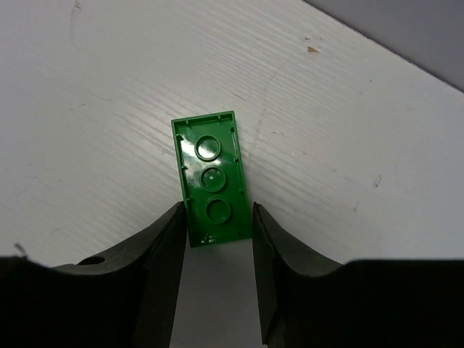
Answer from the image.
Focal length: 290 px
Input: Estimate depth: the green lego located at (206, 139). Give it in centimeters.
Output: 14.4 centimeters
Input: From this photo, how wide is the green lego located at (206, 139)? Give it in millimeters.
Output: 31 millimeters
